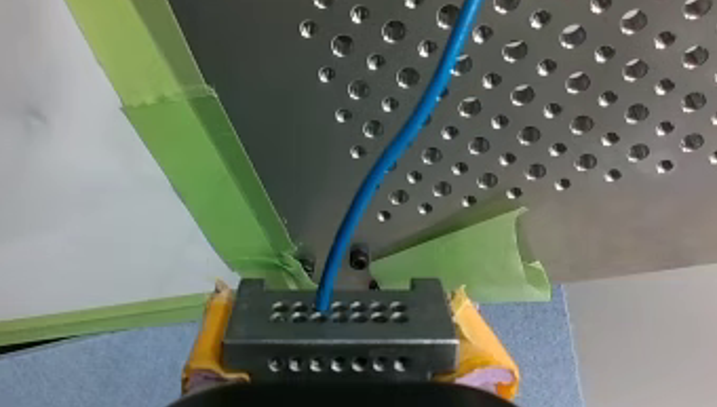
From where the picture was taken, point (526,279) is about 31.2 centimetres away.
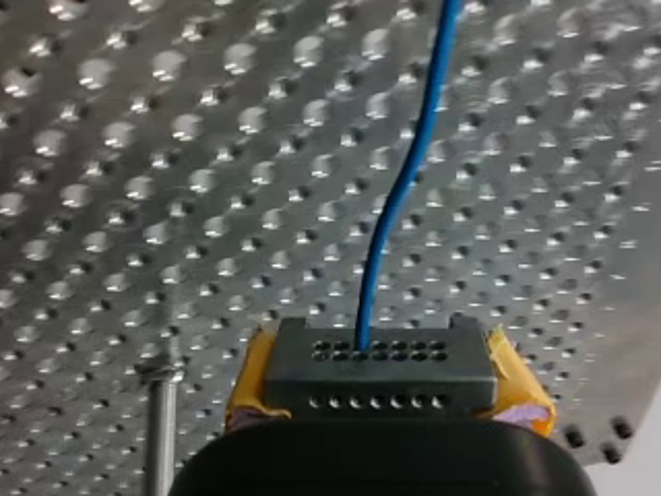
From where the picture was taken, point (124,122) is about 19.1 centimetres away.
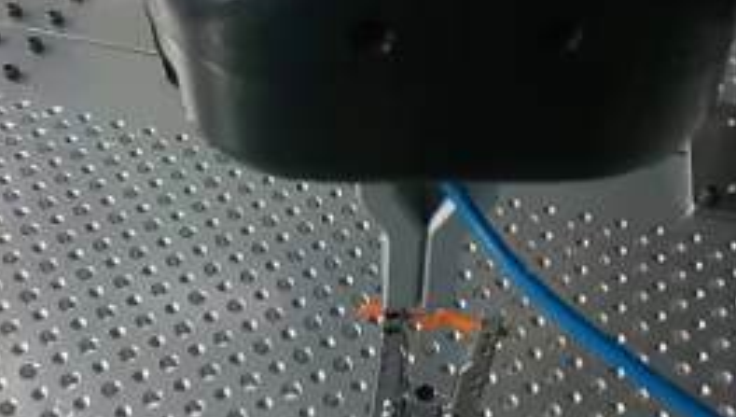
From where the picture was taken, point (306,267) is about 44.4 centimetres away.
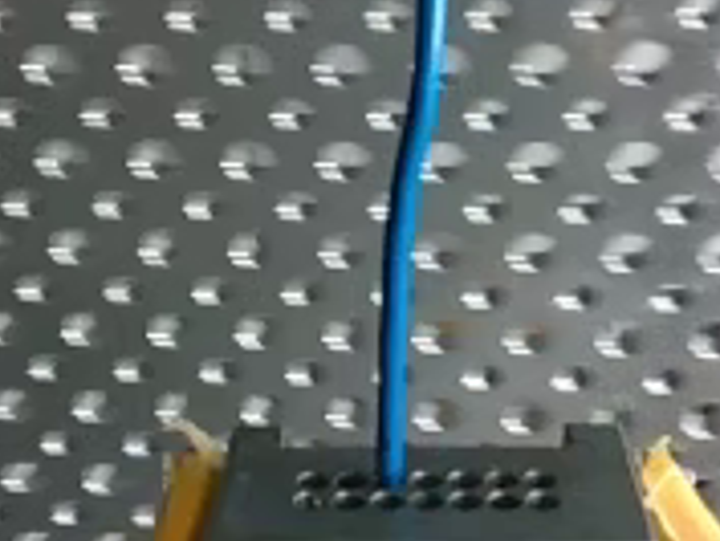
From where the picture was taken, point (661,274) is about 25.7 centimetres away.
